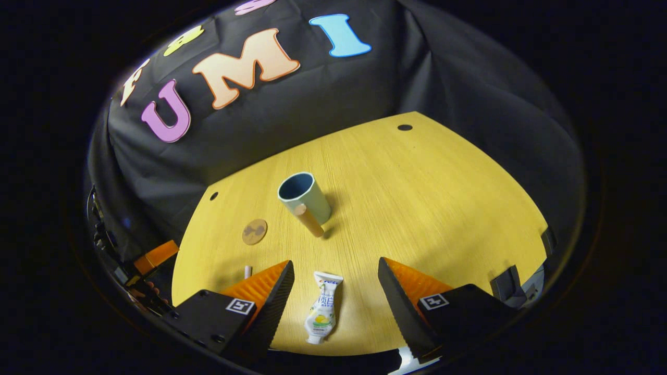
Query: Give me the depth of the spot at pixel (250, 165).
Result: 69.1 cm
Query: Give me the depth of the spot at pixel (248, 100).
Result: 46.3 cm
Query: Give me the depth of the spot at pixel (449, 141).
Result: 40.1 cm
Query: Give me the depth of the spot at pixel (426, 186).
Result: 32.2 cm
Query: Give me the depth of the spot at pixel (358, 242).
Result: 28.6 cm
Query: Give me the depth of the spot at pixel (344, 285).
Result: 23.3 cm
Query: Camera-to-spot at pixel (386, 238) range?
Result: 27.3 cm
